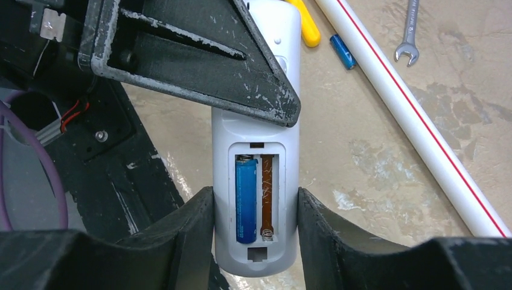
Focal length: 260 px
**How far is the slim blue battery at x=246, y=164 from where the picture was taken?
Options: 0.123 meters | 0.230 meters**
0.123 meters

**Which of the yellow plastic screwdriver handle at x=311, y=36 or the silver open-ended spanner at x=407, y=49 is nearest the gripper's fingertips?
Options: the yellow plastic screwdriver handle | the silver open-ended spanner**
the yellow plastic screwdriver handle

**How much farther forward along the tool axis is the red-striped white pipe at x=480, y=217 than the fingertips?
Options: 0.027 meters | 0.057 meters**
0.027 meters

**The red-striped white pipe at x=480, y=217 — left of the gripper or not?
Options: No | Yes**
No

